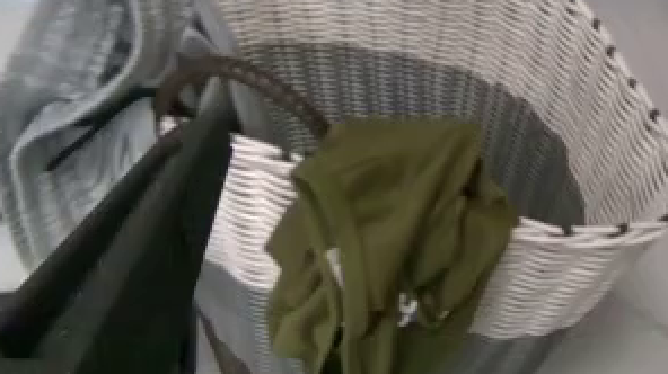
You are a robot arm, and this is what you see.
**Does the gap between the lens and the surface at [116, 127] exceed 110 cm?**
no

